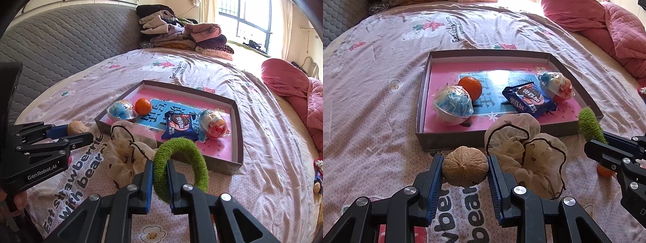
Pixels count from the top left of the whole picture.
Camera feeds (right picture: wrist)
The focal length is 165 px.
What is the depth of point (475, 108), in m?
0.26
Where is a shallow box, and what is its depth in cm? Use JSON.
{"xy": [443, 140], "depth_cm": 19.9}
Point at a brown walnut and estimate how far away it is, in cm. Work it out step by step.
Pixel: (465, 167)
Edges: (443, 163), (488, 170)
Apparent size = √((488 − 443)² + (170 − 163)²) = 46 px
True size ≈ 2.9 cm
Depth = focal length × true size ÷ apparent size = 165 × 2.9 ÷ 46 = 10.4 cm
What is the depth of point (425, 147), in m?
0.21
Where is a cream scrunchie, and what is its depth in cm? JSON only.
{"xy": [525, 155], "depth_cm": 17.5}
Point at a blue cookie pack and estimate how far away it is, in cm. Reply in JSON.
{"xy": [528, 99], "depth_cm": 24.3}
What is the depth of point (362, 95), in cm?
27.2
